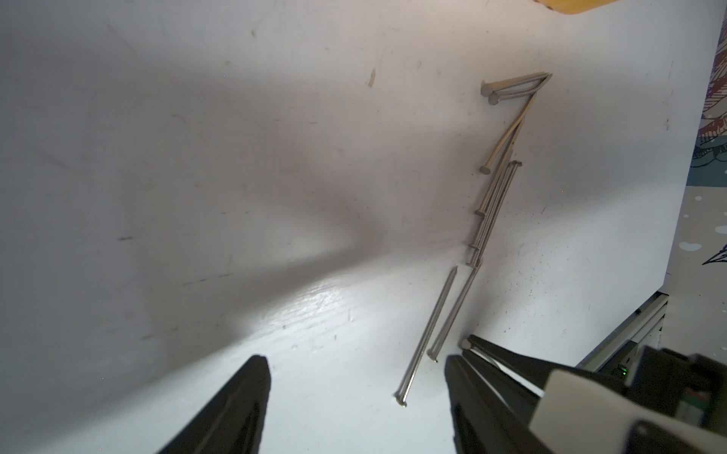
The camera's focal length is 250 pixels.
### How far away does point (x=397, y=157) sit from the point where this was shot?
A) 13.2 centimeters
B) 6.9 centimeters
A

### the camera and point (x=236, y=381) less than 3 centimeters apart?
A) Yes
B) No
B

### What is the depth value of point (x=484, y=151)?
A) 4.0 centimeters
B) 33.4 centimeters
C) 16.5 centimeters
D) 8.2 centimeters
C

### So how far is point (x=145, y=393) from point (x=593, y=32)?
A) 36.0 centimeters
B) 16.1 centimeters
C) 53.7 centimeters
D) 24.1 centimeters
A

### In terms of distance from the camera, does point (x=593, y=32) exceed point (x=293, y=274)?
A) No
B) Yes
B

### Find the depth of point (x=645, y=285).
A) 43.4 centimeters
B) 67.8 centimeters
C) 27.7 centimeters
A

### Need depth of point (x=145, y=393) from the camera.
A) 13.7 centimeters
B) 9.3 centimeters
B

